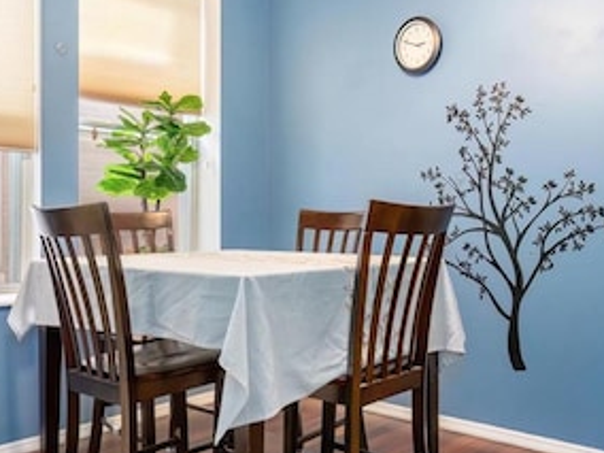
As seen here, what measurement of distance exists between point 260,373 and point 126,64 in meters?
2.47

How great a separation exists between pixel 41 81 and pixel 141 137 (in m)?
0.50

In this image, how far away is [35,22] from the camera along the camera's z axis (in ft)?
10.8

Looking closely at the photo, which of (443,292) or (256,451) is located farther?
(443,292)

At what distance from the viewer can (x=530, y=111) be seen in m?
2.97

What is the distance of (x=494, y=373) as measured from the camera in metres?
3.11

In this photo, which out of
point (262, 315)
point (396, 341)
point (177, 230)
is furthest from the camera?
point (177, 230)

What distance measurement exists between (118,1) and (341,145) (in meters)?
1.42

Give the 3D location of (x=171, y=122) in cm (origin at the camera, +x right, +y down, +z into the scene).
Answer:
(-64, -53, 342)

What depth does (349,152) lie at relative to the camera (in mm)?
3803

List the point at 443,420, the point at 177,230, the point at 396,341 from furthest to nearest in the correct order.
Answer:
the point at 177,230 > the point at 443,420 > the point at 396,341

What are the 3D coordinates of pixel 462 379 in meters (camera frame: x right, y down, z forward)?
(0.83, 0.78, 3.23)

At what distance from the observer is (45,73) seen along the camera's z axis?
330 cm

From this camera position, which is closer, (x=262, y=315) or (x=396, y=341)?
(x=262, y=315)

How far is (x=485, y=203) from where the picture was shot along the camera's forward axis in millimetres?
3141

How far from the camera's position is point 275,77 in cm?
424

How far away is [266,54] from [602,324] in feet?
8.78

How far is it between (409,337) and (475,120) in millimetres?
1485

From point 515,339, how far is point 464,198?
2.44 feet

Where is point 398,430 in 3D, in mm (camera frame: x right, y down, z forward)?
(509, 1048, 3298)

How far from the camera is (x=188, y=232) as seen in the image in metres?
4.09

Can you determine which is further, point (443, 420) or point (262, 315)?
point (443, 420)

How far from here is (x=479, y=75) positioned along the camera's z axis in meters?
3.17
